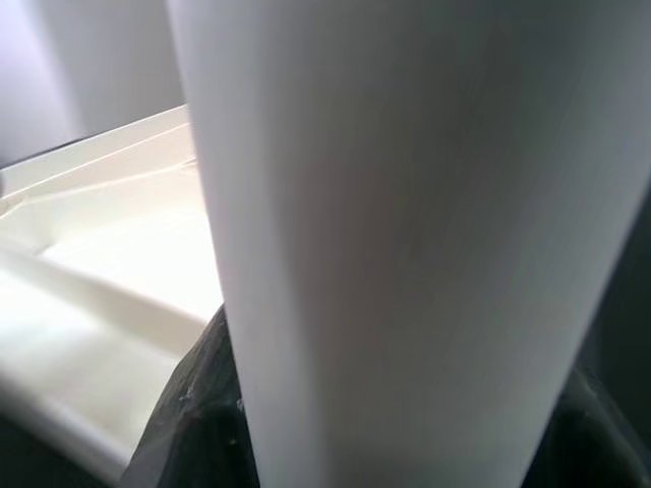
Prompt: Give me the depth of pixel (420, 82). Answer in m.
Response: roughly 0.043 m

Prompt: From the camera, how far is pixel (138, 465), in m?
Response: roughly 0.056 m

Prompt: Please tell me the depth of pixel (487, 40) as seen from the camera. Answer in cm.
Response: roughly 4.1 cm

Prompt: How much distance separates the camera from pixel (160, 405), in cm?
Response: roughly 6.1 cm

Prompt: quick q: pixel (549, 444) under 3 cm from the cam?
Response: no

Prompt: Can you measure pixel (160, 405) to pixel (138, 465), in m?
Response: roughly 0.008 m

